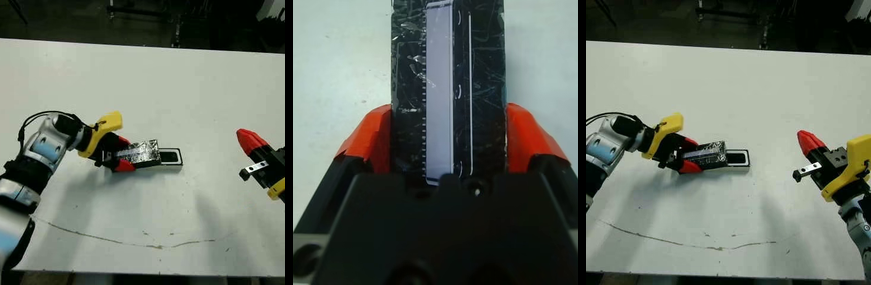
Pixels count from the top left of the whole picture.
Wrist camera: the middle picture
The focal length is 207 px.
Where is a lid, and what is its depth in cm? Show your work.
Pixel: (447, 86)
Edge pixels: (392, 80), (505, 80)
Size in pixels = 505 - 392 = 113 px
True size ≈ 6.1 cm
Depth = focal length × true size / size in pixels = 207 × 6.1 / 113 = 11.2 cm
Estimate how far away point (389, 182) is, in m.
0.06
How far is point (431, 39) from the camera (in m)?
0.11
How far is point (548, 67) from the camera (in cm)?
17.3
